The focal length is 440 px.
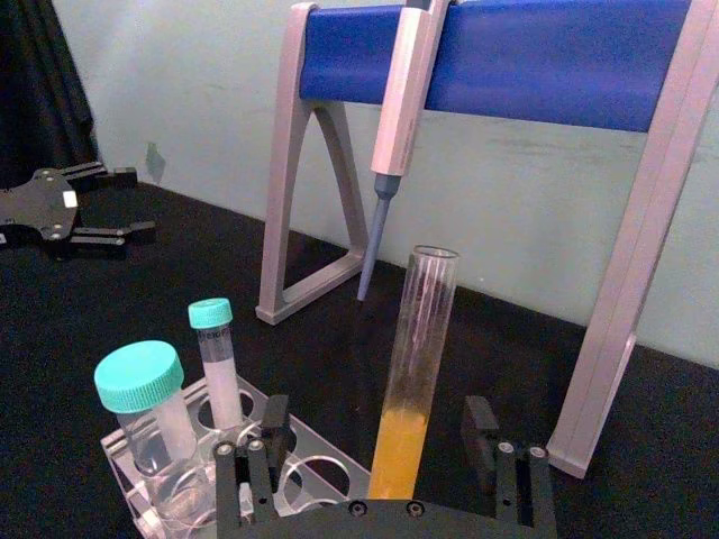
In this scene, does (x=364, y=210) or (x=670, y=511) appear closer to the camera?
(x=670, y=511)

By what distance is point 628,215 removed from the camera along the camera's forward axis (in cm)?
23.4

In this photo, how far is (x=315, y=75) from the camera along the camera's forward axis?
0.353 m

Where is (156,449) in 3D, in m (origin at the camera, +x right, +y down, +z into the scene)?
(-0.091, 0.082, 0.199)

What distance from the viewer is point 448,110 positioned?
0.954 ft

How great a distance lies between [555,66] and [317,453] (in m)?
0.244

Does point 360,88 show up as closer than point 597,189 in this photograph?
Yes

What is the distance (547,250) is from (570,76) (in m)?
0.205

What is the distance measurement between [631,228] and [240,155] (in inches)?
20.99

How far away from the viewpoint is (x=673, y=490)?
0.877 ft

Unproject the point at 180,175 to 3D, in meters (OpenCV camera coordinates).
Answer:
(-0.304, -0.162, 0.759)

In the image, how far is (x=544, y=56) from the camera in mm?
250

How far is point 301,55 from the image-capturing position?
35.5cm

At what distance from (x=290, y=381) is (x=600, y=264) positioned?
0.951 ft

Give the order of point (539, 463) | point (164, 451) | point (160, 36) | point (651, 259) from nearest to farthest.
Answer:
point (539, 463)
point (164, 451)
point (651, 259)
point (160, 36)

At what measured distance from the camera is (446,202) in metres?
0.463

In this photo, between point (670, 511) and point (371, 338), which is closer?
point (670, 511)

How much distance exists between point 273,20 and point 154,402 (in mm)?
476

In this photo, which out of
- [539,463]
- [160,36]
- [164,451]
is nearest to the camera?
[539,463]

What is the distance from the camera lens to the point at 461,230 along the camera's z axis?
46.4cm

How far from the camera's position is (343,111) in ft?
1.363

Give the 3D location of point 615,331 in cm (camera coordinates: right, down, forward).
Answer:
(14.6, 3.5, 24.8)

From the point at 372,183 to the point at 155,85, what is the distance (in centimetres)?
43.5
